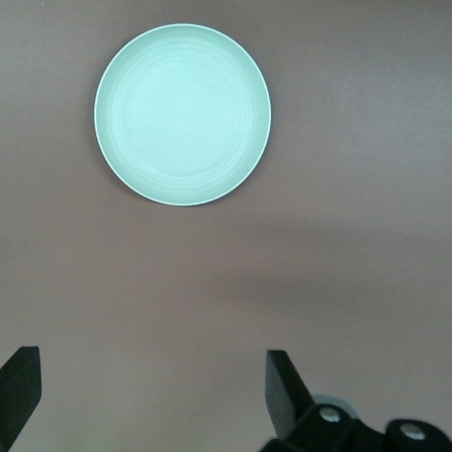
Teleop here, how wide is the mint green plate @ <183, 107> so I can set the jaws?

22.6 cm

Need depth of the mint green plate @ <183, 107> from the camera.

50.7 cm

